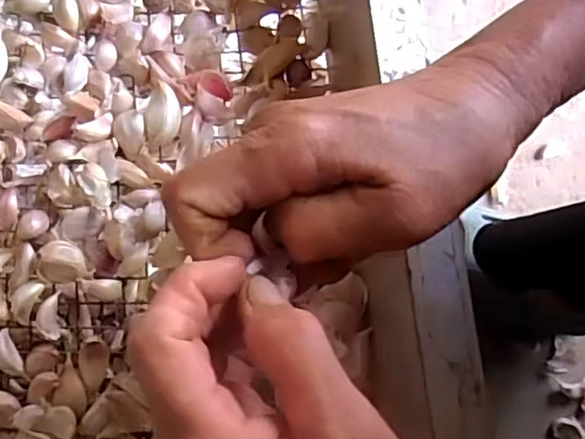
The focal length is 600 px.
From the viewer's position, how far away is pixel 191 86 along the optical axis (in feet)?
1.13

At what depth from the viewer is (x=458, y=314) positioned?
277 mm

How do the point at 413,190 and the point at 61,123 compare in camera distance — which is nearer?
the point at 413,190

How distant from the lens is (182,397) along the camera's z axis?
0.568 ft

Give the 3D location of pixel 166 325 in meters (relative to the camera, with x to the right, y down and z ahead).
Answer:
(-0.039, 0.032, 0.182)

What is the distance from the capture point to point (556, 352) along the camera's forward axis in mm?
538

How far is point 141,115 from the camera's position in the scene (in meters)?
0.33

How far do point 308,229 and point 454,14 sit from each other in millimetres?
409

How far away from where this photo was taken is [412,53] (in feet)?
0.94

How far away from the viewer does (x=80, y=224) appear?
31.6 cm

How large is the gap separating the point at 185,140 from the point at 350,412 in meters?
0.20

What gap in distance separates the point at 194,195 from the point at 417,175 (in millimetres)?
74

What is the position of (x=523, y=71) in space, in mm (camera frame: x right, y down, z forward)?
(80, -54, 234)

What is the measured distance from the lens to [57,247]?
0.31 metres

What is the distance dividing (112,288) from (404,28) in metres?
0.20

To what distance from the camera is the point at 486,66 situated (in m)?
0.23

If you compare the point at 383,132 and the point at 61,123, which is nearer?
the point at 383,132

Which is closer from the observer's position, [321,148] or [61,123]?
[321,148]

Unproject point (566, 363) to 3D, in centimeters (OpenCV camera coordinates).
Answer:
(20.4, 10.9, 53.7)

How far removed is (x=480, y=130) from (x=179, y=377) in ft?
0.43

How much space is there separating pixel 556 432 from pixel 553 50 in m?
0.38
